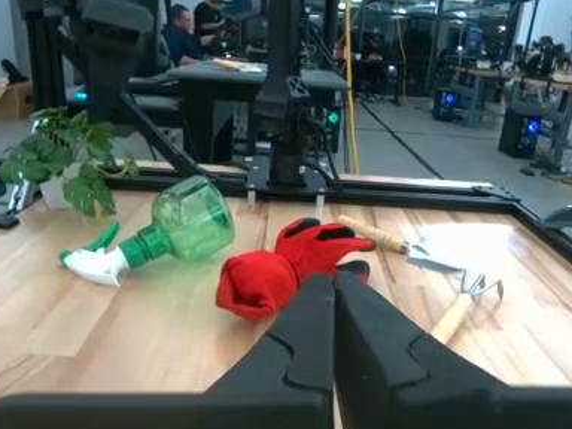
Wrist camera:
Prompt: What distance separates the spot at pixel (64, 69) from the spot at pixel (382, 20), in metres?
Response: 5.803 m or so.

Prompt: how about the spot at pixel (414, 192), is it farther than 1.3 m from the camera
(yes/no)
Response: no

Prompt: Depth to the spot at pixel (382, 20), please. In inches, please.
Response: About 231.2 in.

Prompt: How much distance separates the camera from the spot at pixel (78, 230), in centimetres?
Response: 60.2 cm, roughly.

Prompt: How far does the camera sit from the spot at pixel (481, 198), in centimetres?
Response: It's roughly 78.4 cm from the lens.

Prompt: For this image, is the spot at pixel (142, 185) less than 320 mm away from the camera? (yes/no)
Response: no

